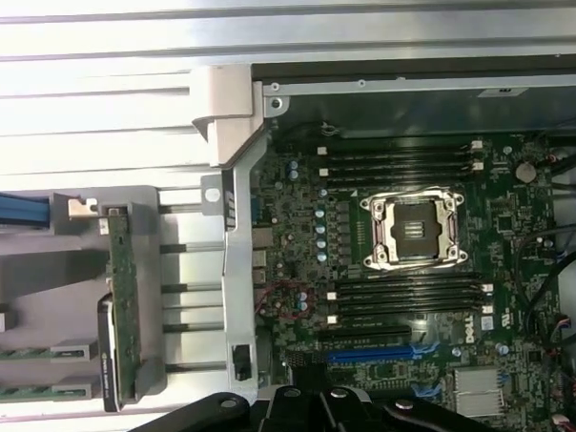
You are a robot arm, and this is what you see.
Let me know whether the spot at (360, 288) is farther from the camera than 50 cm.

no

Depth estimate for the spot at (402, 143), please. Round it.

about 0.37 m

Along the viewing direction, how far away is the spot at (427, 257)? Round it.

about 0.36 m

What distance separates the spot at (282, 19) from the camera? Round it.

about 0.39 m

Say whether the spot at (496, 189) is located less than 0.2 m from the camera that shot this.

no

